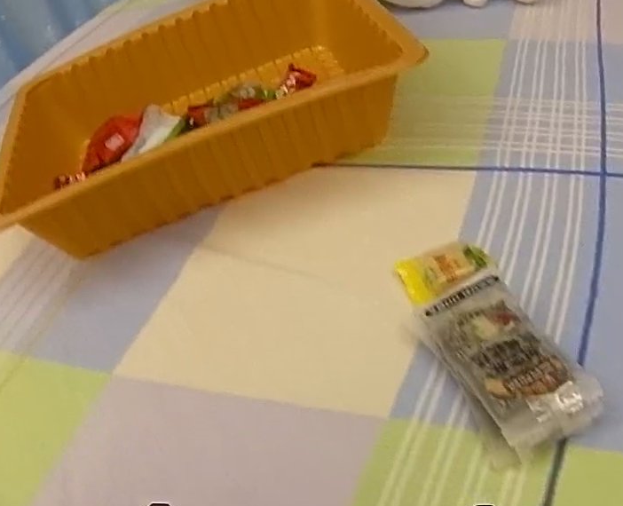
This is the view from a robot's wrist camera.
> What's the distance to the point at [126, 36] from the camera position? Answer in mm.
It's about 505 millimeters away.
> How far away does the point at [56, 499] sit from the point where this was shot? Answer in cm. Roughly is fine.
That's 28 centimeters.
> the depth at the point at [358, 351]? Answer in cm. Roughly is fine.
Approximately 30 centimeters.
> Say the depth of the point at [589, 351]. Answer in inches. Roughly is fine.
I'd say 10 inches.
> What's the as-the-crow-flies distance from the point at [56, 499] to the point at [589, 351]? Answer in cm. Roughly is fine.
I'd say 25 centimeters.
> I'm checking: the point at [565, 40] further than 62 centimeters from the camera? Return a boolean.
False
